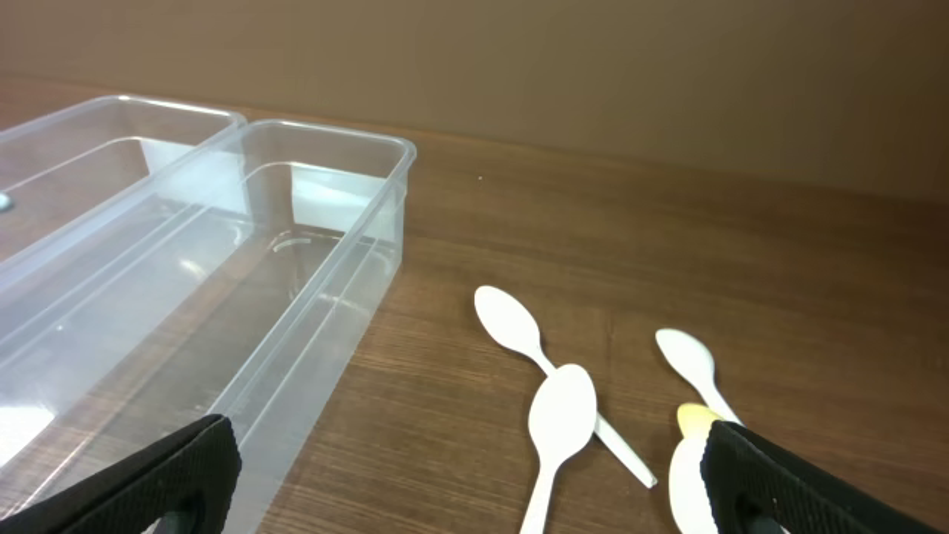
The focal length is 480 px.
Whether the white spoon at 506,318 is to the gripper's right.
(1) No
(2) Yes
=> 2
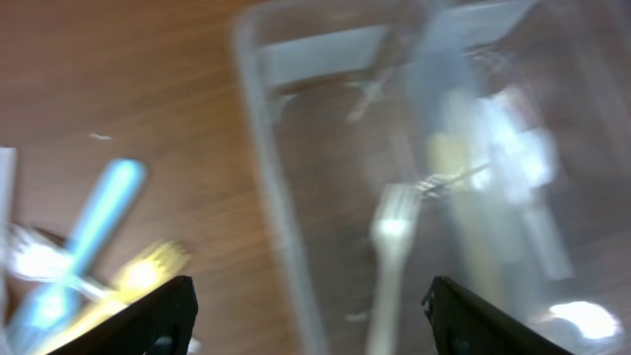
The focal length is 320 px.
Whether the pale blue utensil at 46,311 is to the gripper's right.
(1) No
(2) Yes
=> 1
